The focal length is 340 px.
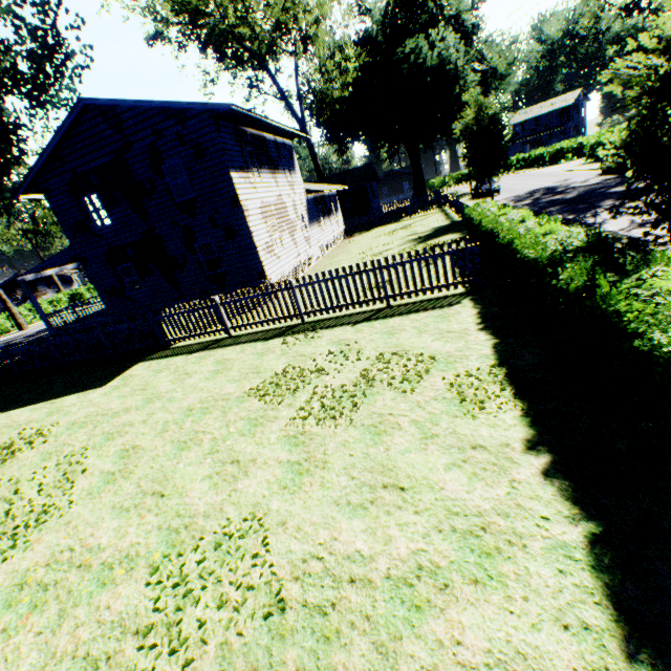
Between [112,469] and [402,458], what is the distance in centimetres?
584

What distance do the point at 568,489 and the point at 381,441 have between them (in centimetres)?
247

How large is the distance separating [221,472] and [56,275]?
2455 inches

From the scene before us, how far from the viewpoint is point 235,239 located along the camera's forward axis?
15.7 metres

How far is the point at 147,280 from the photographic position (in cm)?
1767

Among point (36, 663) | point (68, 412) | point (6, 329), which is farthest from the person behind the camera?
point (6, 329)

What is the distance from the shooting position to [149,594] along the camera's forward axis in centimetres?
404

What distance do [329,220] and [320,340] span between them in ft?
70.0

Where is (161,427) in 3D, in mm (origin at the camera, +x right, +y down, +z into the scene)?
(-4047, 2139, 7824)

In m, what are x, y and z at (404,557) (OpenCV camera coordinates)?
(0.74, 2.40, 3.63)

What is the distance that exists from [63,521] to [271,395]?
13.6ft

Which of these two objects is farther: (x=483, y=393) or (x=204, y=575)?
(x=483, y=393)

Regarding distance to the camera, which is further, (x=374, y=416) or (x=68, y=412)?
(x=68, y=412)

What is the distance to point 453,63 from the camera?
40125mm

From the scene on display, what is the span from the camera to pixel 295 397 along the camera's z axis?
24.3 feet

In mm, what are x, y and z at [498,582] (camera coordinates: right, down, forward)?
(1546, 2341, 3182)

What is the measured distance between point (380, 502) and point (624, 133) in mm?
9003

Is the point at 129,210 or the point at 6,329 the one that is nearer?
the point at 129,210

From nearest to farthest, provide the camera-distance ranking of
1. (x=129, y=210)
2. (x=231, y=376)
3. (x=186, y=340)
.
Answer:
1. (x=231, y=376)
2. (x=186, y=340)
3. (x=129, y=210)

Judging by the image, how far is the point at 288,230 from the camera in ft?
64.7

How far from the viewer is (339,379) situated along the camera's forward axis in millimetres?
7633

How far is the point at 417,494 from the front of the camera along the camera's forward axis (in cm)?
430

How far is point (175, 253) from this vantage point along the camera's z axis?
16.7 meters
